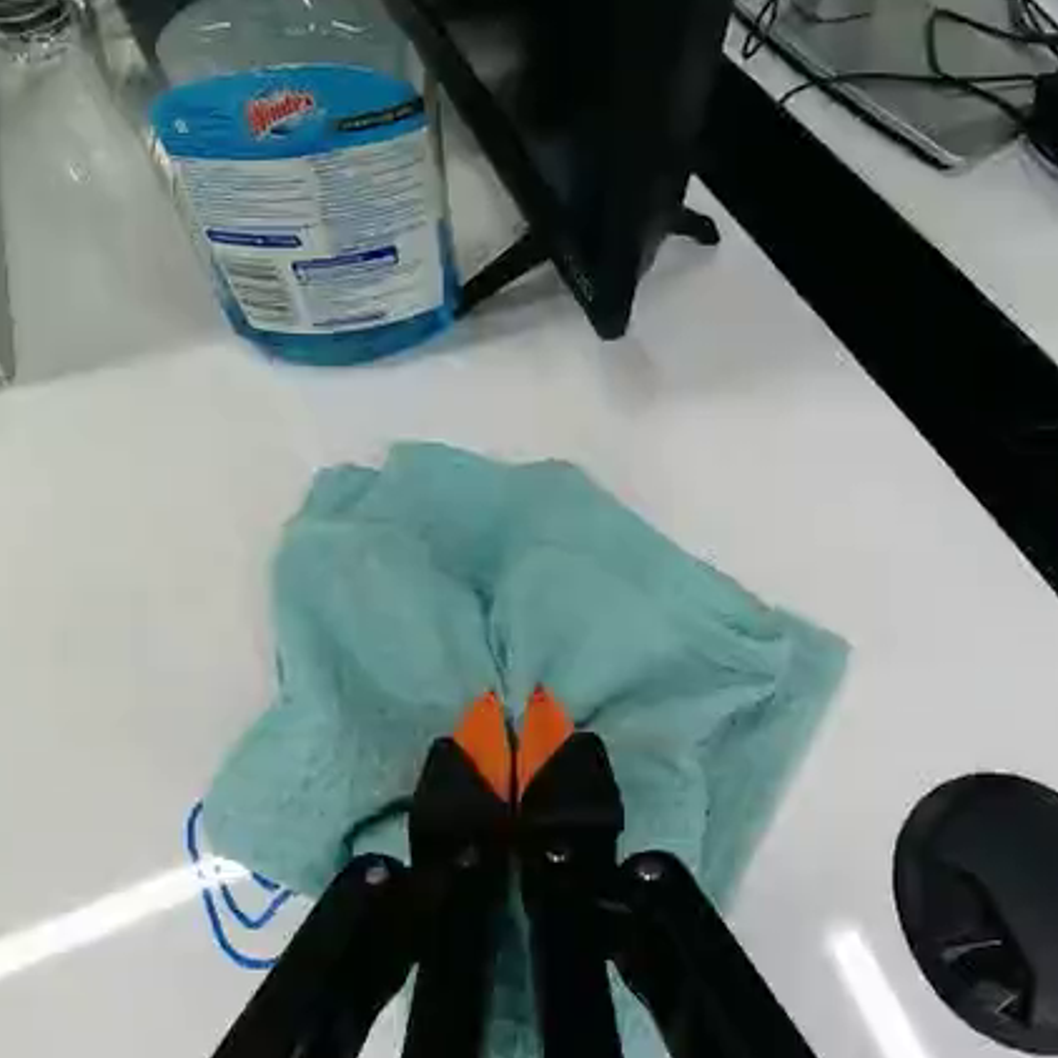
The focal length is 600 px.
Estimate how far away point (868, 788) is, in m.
0.22
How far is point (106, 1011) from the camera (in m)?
0.19
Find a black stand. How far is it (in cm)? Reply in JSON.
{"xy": [570, 141], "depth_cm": 21.8}
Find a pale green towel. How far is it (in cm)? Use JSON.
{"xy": [407, 595], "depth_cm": 22.4}
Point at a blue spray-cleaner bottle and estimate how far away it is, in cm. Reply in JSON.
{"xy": [307, 216], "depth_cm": 22.7}
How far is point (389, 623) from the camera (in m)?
0.22
